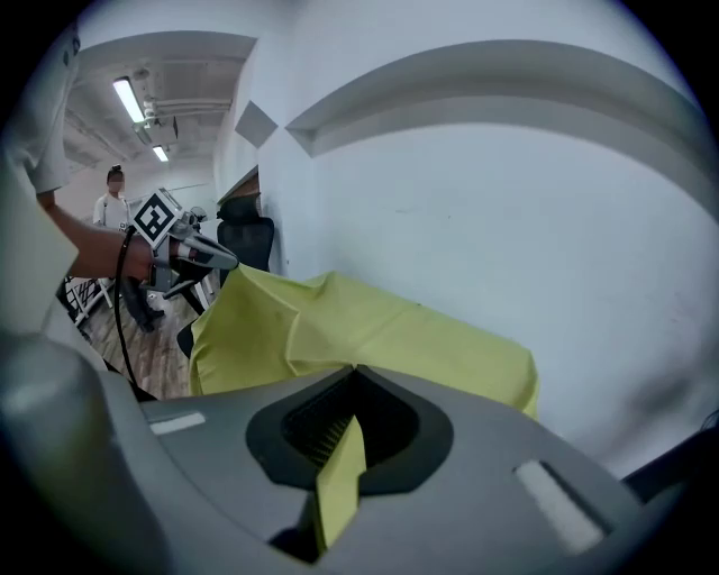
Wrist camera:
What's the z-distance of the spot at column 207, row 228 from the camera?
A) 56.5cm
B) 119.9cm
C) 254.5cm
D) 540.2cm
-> B
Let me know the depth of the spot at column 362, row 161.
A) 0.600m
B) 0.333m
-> A
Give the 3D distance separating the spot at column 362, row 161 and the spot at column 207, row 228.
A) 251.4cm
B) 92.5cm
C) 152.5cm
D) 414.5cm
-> C
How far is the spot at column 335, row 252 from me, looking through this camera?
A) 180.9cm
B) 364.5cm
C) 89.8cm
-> C
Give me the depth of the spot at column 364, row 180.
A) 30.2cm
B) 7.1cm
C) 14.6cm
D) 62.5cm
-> D
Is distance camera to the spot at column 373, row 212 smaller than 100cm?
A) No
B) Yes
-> B
